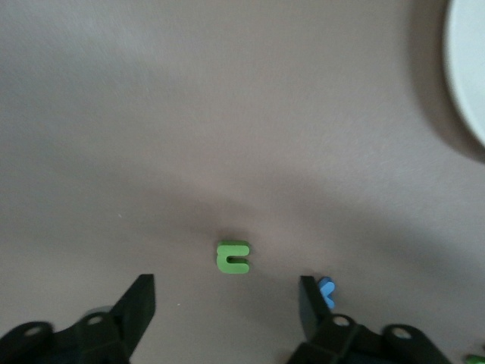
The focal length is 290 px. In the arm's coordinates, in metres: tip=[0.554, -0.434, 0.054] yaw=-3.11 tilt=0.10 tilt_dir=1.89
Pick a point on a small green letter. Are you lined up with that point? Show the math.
Small green letter: pixel (229, 249)
Going straight down, the gripper lands at: (228, 255)
Gap right in the picture ≈ 0.001 m
Gap up in the picture ≈ 0.004 m
Picture right, in the arm's axes = (cos(yaw), sin(yaw)) = (cos(-3.11), sin(-3.11)) = (-1.000, -0.032)
Picture up, in the arm's axes = (-sin(yaw), cos(yaw)) = (0.032, -1.000)
Move = gap right * picture right + gap up * picture up = 0.001 * (-1.000, -0.032) + 0.004 * (0.032, -1.000) = (-0.001, -0.004) m
Target = tip + move = (0.554, -0.434) + (-0.001, -0.004) = (0.553, -0.438) m
Length of the move = sqrt((-0.001)^2 + (-0.004)^2) = 0.004 m
Lined up (within 0.02 m)? 0.004 < 0.02, so yes
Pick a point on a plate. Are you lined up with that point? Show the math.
Plate: pixel (464, 48)
Going straight down, the gripper lands at: (228, 255)
Gap right in the picture ≈ 0.155 m
Gap up in the picture ≈ 0.140 m
Picture right, in the arm's axes = (cos(yaw), sin(yaw)) = (cos(-3.11), sin(-3.11)) = (-1.000, -0.032)
Picture up, in the arm's axes = (-sin(yaw), cos(yaw)) = (0.032, -1.000)
Move = gap right * picture right + gap up * picture up = 0.155 * (-1.000, -0.032) + 0.140 * (0.032, -1.000) = (-0.151, -0.145) m
Target = tip + move = (0.554, -0.434) + (-0.151, -0.145) = (0.403, -0.579) m
Length of the move = sqrt((-0.151)^2 + (-0.145)^2) = 0.209 m
Lined up (within 0.02 m)? 0.209 >= 0.02, so no
